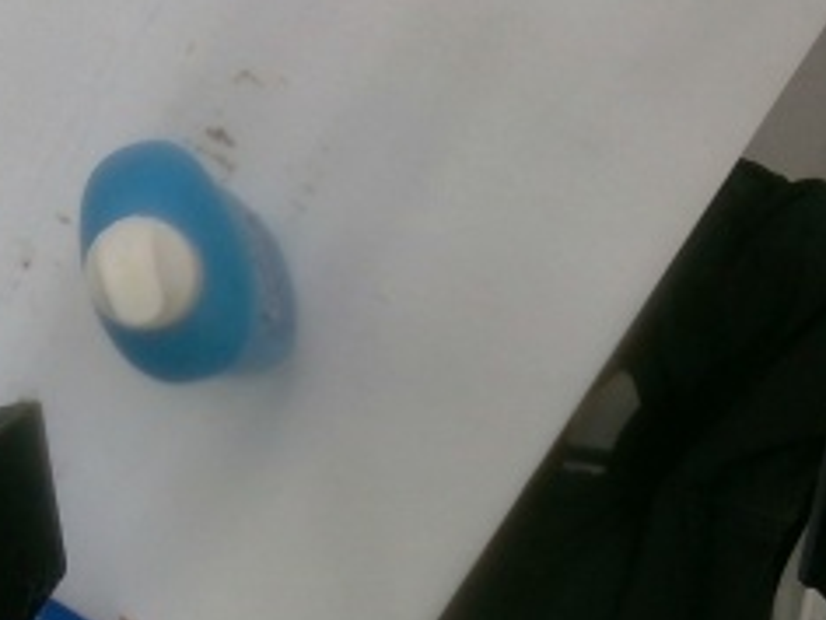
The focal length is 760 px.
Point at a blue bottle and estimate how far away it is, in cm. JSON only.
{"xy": [180, 257], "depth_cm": 22.2}
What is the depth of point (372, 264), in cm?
40.8
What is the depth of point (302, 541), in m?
0.422
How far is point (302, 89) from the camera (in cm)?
40.0
